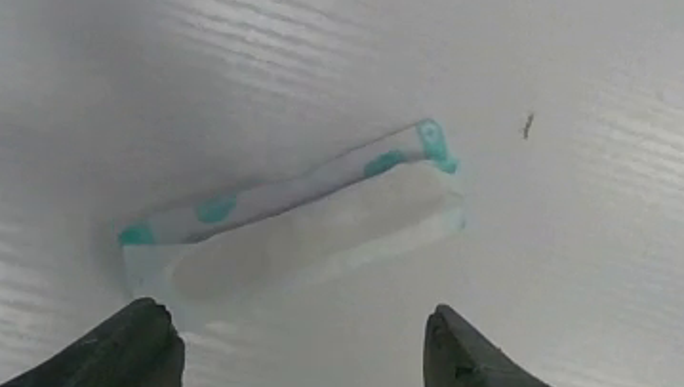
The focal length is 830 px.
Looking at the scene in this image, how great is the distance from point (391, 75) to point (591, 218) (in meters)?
0.074

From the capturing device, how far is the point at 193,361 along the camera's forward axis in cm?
21.8

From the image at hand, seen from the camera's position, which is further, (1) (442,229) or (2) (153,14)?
(1) (442,229)

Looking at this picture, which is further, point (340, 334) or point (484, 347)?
point (340, 334)

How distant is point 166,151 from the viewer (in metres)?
0.204

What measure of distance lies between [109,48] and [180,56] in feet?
0.054

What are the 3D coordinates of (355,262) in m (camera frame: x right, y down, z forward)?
(0.003, 0.019, 0.224)

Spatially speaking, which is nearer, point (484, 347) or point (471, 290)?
point (484, 347)

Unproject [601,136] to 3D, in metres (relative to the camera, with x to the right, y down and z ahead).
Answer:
(0.073, -0.016, 0.234)

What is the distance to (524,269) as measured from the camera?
238 mm

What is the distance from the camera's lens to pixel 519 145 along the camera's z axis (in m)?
0.228

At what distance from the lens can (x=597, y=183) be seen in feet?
0.778

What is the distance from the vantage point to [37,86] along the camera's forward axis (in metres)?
0.192

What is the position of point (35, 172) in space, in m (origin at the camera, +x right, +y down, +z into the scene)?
(-0.074, -0.005, 0.197)

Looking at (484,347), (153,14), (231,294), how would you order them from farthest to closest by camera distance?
(231,294) > (153,14) > (484,347)

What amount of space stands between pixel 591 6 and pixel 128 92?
0.123 metres

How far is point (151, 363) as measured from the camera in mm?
122

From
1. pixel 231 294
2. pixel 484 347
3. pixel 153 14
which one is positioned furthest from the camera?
pixel 231 294

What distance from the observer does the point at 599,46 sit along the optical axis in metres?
0.227

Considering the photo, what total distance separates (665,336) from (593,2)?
0.106 metres

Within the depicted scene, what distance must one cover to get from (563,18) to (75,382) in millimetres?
168

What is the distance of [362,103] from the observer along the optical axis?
0.701 feet
